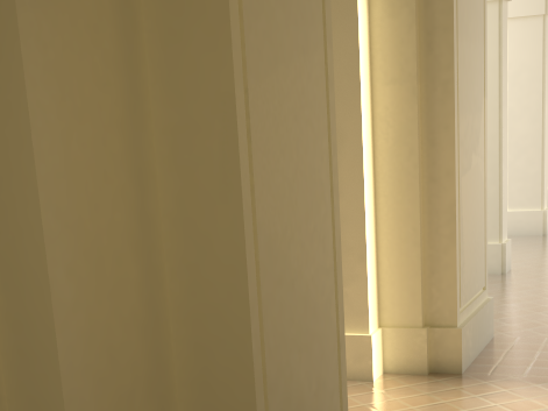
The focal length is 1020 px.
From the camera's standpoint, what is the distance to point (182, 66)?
4988mm

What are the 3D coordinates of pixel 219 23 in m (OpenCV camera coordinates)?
(-0.25, -0.81, 4.89)

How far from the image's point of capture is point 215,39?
16.1 feet

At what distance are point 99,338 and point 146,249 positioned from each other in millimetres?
590

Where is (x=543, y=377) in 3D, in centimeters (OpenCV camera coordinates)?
(238, 151, 892)

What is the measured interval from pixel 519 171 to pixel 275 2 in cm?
1314

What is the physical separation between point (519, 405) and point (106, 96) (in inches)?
192

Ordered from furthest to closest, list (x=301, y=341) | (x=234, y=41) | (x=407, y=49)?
(x=407, y=49), (x=301, y=341), (x=234, y=41)

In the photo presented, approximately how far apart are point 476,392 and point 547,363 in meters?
1.14

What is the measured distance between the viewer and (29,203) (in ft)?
13.8

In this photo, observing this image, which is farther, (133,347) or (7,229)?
(133,347)

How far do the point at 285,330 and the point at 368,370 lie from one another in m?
3.88

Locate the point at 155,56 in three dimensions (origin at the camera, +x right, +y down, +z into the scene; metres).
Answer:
(-0.57, -0.69, 5.03)

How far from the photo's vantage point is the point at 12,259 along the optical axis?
4.28m

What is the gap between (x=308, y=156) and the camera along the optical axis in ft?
19.0

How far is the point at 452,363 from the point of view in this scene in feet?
30.3

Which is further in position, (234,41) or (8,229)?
(234,41)

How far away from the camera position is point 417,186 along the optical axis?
914 cm

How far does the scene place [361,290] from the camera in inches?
359

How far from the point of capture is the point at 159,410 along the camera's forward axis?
5.04 m

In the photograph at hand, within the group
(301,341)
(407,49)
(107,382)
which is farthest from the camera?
(407,49)

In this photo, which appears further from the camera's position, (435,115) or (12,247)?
(435,115)

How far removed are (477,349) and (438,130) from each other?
220 centimetres
